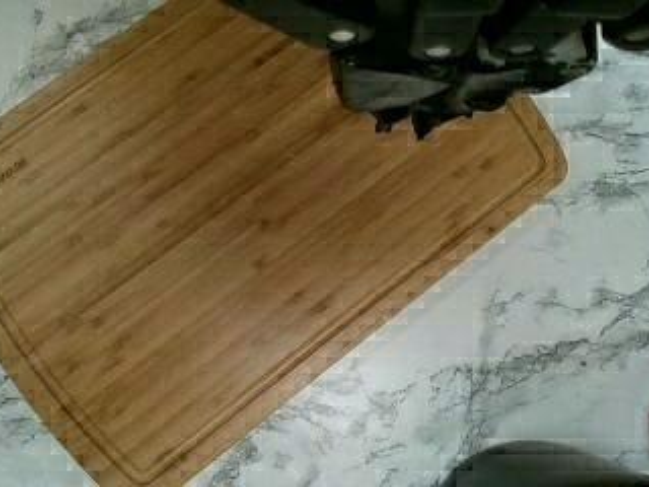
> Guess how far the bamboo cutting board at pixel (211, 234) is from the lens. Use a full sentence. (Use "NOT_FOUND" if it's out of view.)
In camera coordinates, the bamboo cutting board at pixel (211, 234) has a depth of 448 mm.
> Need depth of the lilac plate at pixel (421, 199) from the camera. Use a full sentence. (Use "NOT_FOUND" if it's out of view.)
NOT_FOUND
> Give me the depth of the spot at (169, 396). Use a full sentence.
The distance between the lens and the spot at (169, 396) is 431 mm.
